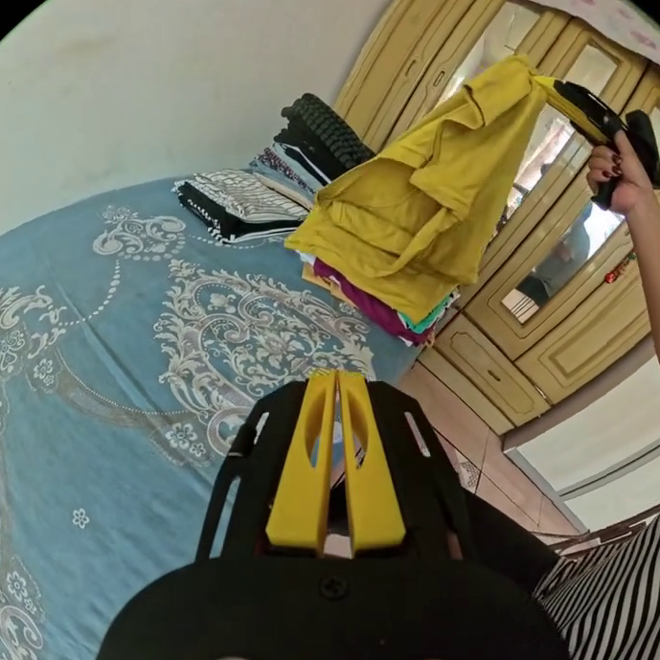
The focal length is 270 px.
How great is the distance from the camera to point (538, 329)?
55.44 inches

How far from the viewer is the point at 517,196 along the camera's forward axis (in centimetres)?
123.2

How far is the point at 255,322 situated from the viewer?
2.219 ft

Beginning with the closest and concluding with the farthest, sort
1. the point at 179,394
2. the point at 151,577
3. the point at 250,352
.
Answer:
1. the point at 151,577
2. the point at 179,394
3. the point at 250,352

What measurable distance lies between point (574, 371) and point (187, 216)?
230.0 cm

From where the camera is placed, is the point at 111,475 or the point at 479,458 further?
the point at 479,458

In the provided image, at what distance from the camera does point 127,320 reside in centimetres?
51.5

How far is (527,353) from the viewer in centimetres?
150.7

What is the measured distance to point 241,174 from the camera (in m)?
1.197

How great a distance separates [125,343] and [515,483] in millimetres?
2451

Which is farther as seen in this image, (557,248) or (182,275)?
(557,248)

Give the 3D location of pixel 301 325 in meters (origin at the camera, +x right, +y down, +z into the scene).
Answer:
(-0.078, -0.015, 0.733)

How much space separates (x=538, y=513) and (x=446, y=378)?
1408mm

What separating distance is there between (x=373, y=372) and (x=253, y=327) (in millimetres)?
332

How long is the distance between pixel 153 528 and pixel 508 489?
2200 mm

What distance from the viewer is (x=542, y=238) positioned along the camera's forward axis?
47.63 inches

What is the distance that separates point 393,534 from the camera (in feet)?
0.175

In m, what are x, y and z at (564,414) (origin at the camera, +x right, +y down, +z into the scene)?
(1.620, 0.488, 1.353)

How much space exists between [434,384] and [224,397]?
1828 mm

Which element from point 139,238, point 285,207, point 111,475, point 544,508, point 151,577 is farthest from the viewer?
point 544,508

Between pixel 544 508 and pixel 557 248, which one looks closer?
pixel 557 248

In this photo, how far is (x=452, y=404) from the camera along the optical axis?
1.888 metres

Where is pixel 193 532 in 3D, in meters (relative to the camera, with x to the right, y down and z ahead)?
(-0.201, 0.278, 0.281)
